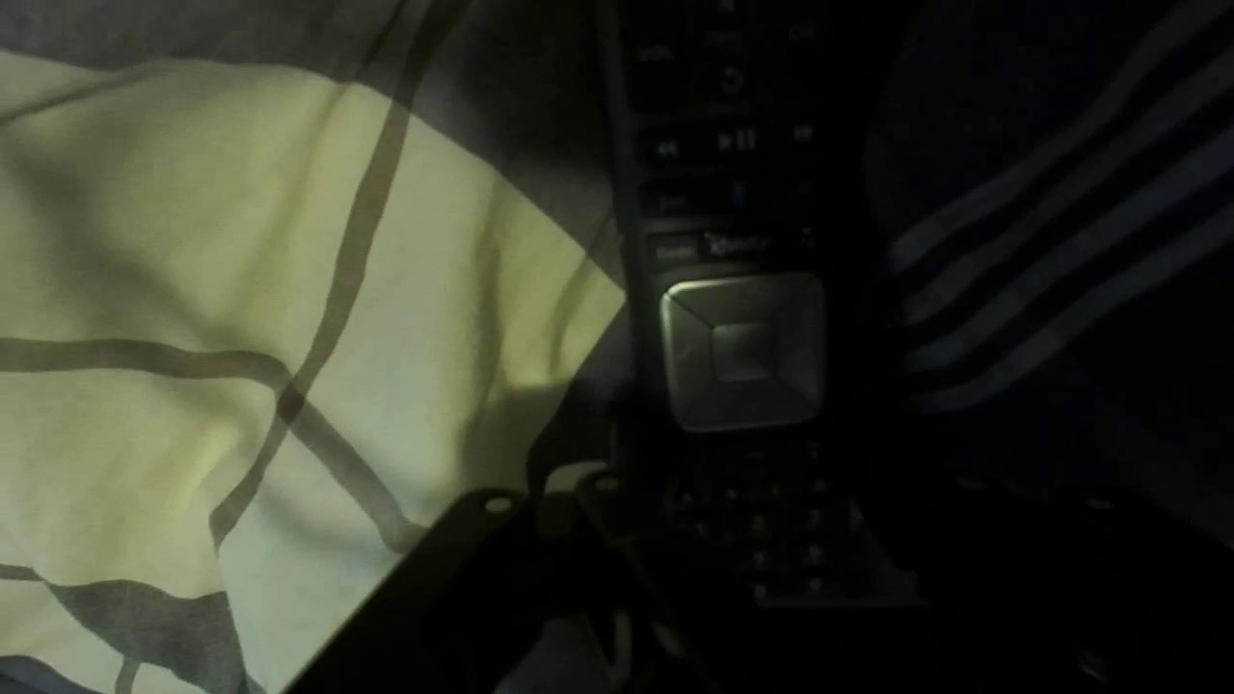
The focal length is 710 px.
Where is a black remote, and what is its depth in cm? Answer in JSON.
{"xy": [717, 64], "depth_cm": 12.6}
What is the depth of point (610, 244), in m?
0.149
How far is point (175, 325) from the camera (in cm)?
16.7
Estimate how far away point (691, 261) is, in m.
0.138
